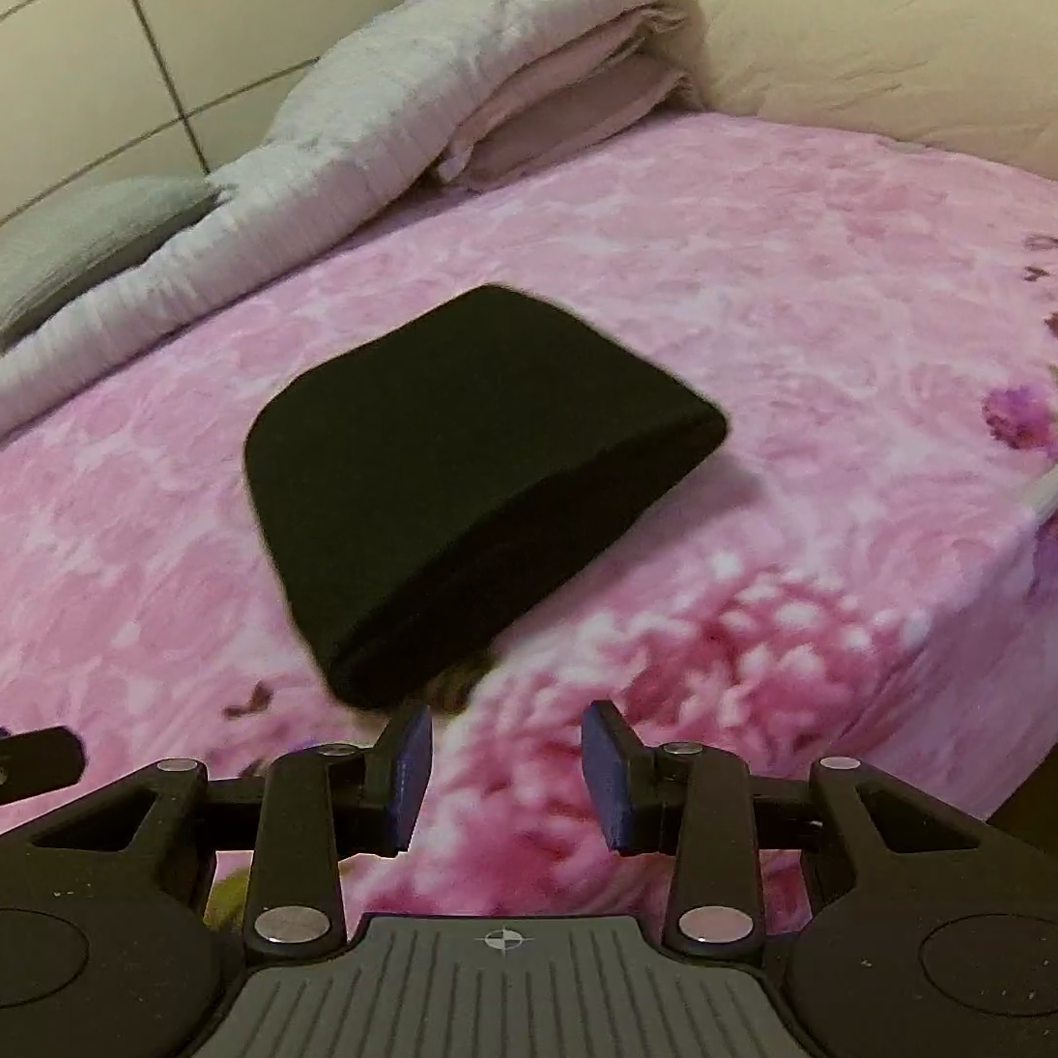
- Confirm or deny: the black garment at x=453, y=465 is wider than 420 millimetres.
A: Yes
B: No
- B
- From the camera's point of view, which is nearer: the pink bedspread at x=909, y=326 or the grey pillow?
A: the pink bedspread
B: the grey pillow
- A
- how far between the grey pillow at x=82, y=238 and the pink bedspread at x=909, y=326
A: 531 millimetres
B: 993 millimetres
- B
